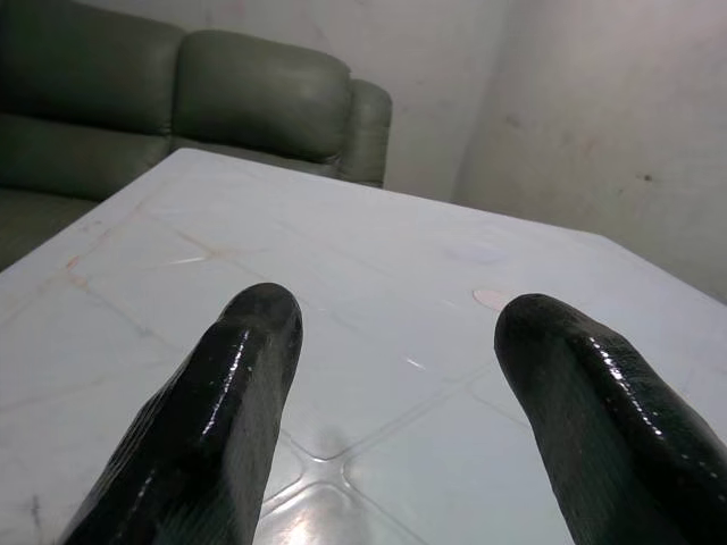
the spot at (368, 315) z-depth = 36.2 cm
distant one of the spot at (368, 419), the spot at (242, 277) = the spot at (242, 277)
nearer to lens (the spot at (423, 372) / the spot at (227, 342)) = the spot at (227, 342)
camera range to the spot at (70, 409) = 21.5 cm
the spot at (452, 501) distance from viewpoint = 21.5 cm
